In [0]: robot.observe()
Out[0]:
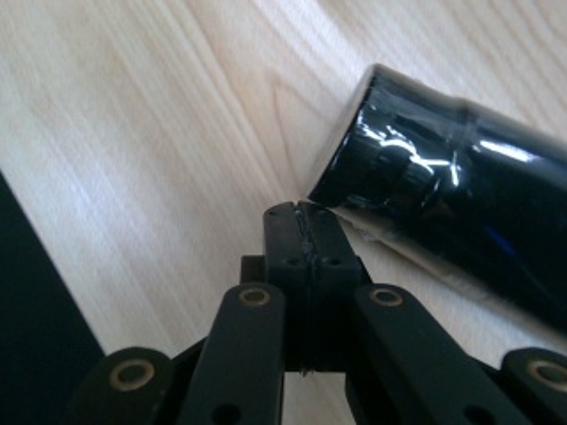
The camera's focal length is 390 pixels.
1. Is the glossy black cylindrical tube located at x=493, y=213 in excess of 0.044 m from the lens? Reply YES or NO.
YES
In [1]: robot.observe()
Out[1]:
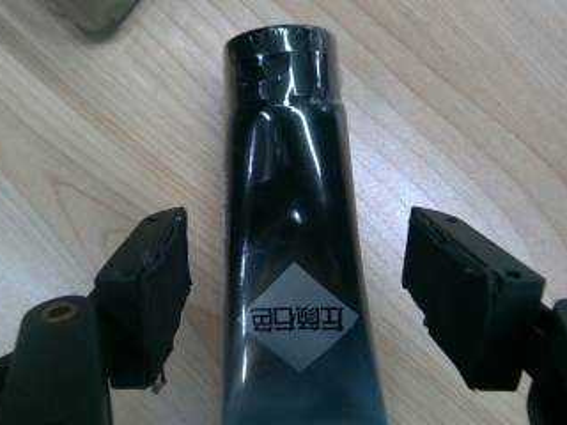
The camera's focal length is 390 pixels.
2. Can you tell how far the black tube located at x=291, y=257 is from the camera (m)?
About 0.111 m
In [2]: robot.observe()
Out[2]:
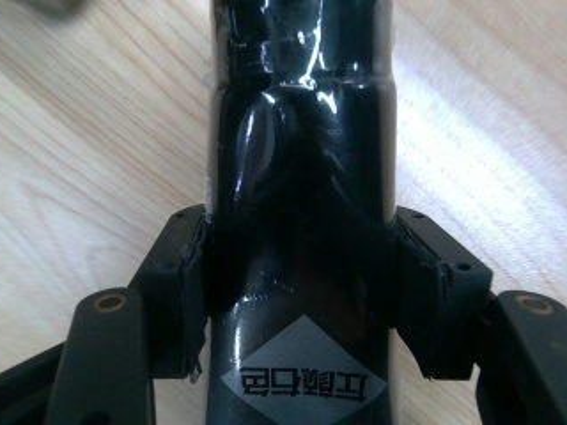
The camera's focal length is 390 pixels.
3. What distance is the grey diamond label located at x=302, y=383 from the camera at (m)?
About 0.077 m
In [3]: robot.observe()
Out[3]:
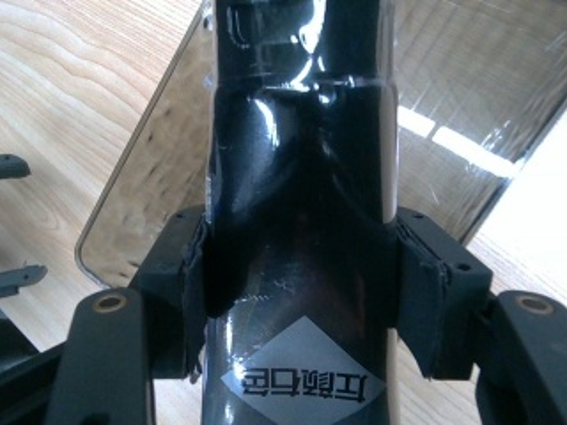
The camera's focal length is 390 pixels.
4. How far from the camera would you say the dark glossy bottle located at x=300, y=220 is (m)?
About 0.076 m
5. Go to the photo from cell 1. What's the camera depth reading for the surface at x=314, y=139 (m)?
About 0.113 m
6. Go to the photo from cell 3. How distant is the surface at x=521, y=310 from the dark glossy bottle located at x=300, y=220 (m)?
About 0.040 m
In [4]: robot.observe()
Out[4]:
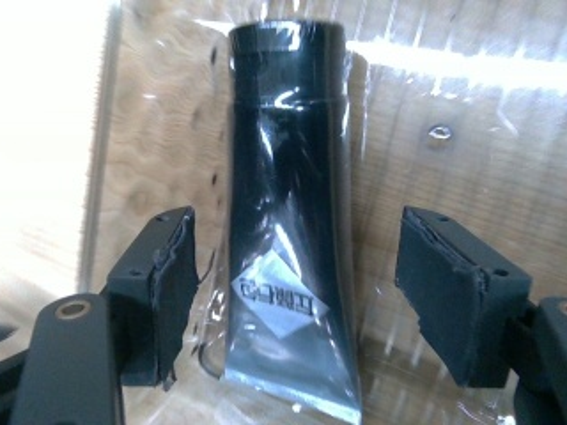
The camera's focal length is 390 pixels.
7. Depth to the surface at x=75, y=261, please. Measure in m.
About 0.208 m
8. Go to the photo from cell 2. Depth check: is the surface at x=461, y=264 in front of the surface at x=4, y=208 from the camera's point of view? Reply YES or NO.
YES
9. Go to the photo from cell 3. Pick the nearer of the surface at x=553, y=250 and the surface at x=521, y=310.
The surface at x=521, y=310
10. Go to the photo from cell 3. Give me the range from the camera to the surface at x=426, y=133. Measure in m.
About 0.223 m
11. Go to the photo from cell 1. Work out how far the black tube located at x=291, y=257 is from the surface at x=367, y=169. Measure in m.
About 0.058 m
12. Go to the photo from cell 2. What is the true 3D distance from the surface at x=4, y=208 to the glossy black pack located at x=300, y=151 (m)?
About 0.113 m
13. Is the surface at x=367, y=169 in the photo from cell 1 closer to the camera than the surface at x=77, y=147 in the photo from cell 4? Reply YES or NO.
YES
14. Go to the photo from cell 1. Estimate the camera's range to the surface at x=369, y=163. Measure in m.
About 0.151 m
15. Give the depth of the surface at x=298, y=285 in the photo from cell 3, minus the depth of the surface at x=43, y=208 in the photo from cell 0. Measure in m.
-0.059 m
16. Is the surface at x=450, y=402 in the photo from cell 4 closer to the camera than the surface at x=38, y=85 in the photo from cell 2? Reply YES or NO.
NO
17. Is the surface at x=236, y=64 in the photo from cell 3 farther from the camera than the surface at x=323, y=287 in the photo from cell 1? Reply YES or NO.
NO
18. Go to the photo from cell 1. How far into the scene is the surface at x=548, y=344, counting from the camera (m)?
About 0.067 m
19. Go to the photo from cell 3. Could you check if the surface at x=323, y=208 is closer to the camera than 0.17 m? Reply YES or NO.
YES
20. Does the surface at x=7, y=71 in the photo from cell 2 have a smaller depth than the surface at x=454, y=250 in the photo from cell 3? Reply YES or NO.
NO
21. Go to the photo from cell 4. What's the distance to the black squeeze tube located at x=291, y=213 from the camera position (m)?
About 0.128 m
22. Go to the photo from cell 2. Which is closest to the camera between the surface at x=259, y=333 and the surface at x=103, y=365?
The surface at x=103, y=365
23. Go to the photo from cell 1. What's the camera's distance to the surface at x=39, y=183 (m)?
About 0.145 m
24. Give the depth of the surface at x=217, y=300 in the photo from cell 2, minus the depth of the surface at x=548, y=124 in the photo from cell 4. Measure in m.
-0.044 m
